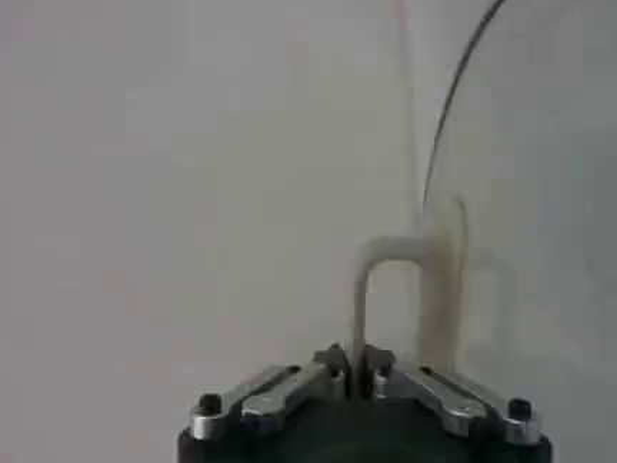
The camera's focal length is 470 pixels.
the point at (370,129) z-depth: 43.5 centimetres
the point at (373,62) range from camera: 42.8 centimetres
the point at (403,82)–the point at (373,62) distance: 3.3 centimetres
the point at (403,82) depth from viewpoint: 42.5 centimetres
